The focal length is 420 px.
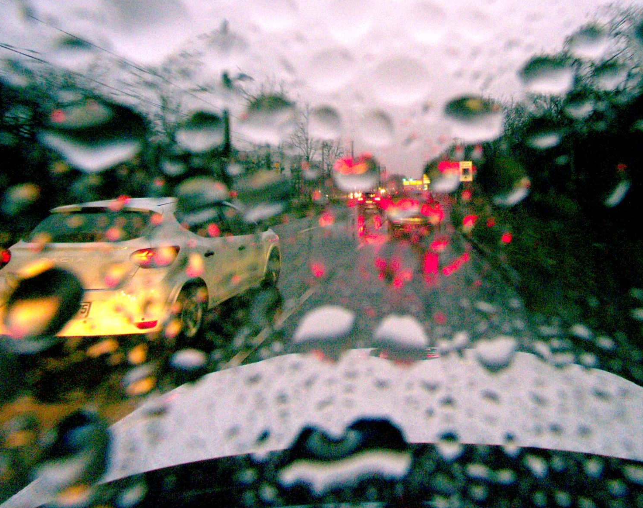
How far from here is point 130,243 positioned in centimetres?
395

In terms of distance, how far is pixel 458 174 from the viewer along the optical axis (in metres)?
34.0

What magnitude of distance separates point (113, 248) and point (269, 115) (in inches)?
799

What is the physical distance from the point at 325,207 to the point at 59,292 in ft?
118

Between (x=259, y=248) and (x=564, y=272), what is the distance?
5102mm

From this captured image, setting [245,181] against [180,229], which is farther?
[245,181]

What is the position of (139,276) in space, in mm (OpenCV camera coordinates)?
(-1471, 153, 3876)

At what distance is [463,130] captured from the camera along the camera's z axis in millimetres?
33161

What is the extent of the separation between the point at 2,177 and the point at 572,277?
48.1 meters

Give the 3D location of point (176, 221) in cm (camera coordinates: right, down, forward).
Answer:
(-134, -32, 426)

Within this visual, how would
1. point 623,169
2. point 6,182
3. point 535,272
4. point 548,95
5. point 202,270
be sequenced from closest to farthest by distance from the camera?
point 202,270
point 535,272
point 623,169
point 548,95
point 6,182

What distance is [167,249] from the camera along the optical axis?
4340mm

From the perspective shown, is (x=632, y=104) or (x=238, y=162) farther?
(x=238, y=162)

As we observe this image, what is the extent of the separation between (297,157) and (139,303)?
25.7m

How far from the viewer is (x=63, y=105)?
2447 centimetres

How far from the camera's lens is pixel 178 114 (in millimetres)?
34120

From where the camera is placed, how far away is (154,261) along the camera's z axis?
159 inches

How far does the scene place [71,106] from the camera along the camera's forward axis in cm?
2439

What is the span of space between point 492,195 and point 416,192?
76.3 ft

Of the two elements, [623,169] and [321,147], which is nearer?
[623,169]

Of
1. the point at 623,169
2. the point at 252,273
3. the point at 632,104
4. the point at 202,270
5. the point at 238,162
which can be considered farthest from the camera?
the point at 238,162

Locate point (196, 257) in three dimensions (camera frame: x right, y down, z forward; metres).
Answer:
(-1.27, 0.01, 4.74)

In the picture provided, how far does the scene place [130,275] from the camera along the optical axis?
3.85 metres
